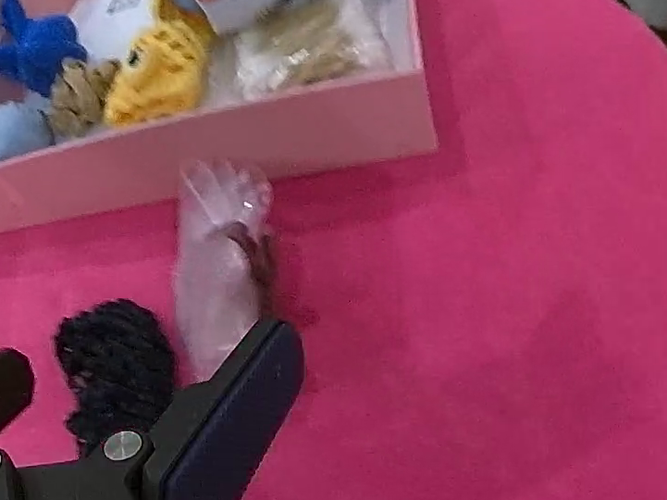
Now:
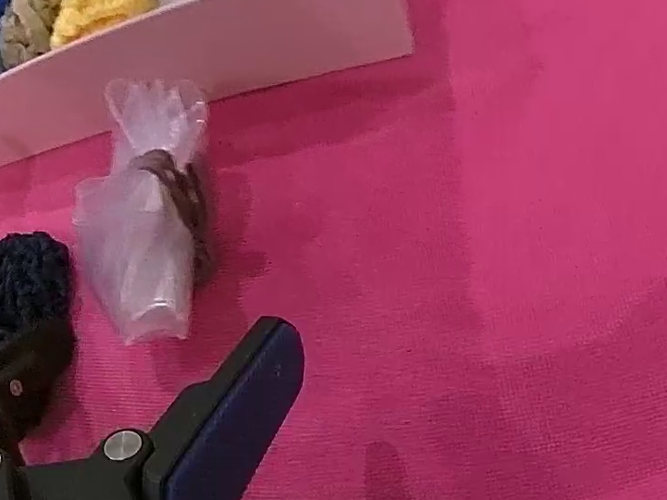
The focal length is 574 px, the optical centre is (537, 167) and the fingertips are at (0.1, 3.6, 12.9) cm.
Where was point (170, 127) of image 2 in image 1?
[243, 203]
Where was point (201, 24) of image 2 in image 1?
[266, 118]
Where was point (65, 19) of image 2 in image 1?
[120, 96]
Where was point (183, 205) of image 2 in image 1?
[255, 268]
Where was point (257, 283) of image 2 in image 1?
[311, 333]
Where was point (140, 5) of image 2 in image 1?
[194, 92]
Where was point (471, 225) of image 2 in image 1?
[493, 288]
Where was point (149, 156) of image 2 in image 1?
[229, 227]
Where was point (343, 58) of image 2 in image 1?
[380, 152]
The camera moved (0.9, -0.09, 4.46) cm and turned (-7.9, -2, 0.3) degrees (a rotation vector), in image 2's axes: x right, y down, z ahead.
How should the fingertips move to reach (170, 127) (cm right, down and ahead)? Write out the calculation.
In image 1: (243, 203)
Lens distortion: too large to triangulate
Estimated depth ≈ 14.5 cm
Right of the camera ≈ -10.9 cm
Down from the camera ≈ -1.2 cm
From the fingertips = (right, down, depth) - fingertips = (-10.9, -1.2, 14.5) - (0.1, 3.6, 12.9) = (-11.0, -4.8, 1.6) cm
Between the fingers? no
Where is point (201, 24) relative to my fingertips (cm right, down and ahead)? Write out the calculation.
In image 1: (266, 118)
Lens distortion: too large to triangulate
Estimated depth ≈ 15.1 cm
Right of the camera ≈ -10.4 cm
Down from the camera ≈ -4.4 cm
From the fingertips = (right, down, depth) - fingertips = (-10.4, -4.4, 15.1) - (0.1, 3.6, 12.9) = (-10.5, -8.0, 2.2) cm
Between the fingers? no
